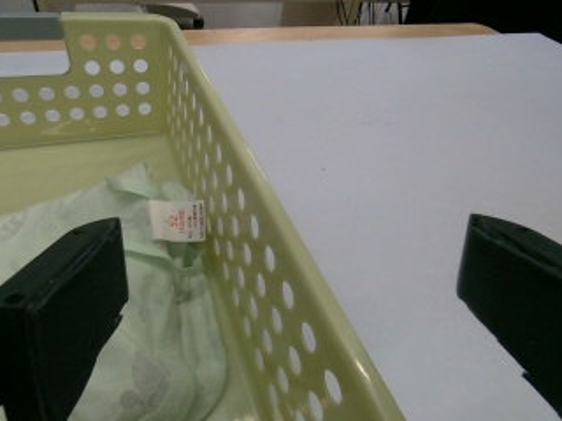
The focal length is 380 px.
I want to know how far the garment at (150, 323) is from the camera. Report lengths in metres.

About 0.156 metres.

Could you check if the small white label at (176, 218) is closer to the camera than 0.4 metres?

yes

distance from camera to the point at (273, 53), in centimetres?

41.8 centimetres.

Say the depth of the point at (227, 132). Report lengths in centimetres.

Close to 15.7 centimetres.

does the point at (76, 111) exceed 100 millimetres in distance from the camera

yes

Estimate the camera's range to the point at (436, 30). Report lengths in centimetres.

61.7 centimetres or so.

